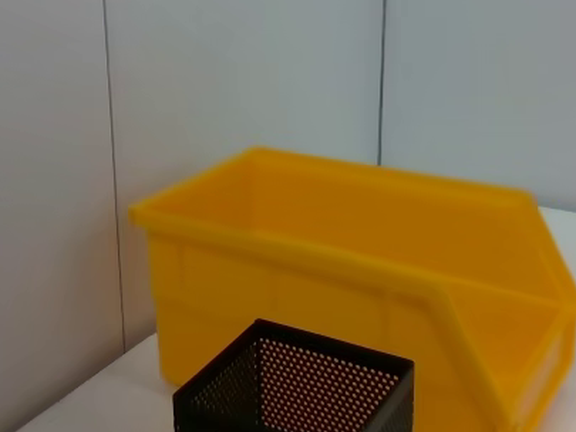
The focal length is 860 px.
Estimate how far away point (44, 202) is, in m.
0.504
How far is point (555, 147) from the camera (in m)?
0.786
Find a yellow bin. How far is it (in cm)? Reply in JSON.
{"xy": [370, 286], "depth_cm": 41.5}
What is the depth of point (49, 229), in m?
0.510
